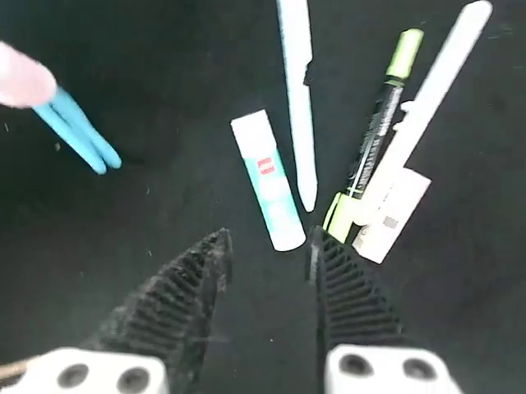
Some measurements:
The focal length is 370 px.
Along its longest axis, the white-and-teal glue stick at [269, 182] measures 8.2 cm.
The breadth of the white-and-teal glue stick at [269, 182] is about 2.0 cm.
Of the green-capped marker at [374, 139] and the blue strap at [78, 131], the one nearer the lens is the blue strap.
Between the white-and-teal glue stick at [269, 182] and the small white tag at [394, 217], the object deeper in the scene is the small white tag.
